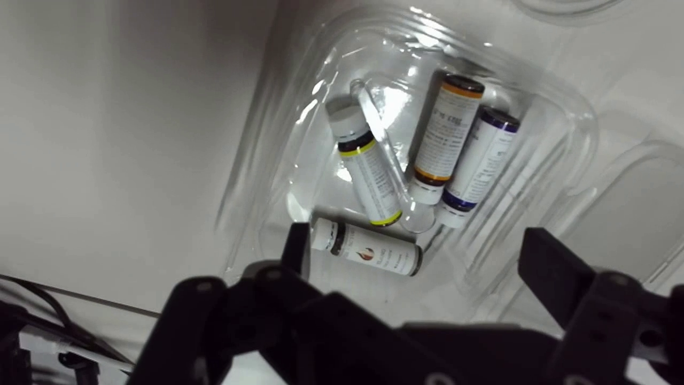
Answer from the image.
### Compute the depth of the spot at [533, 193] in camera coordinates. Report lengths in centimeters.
27.6 cm

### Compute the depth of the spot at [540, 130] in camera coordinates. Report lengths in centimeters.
25.4 cm

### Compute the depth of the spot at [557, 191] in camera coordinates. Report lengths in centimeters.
27.5 cm

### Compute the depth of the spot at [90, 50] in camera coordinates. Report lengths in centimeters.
22.6 cm

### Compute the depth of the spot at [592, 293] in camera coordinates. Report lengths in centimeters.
10.3 cm

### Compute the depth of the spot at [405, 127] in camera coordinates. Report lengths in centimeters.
25.2 cm

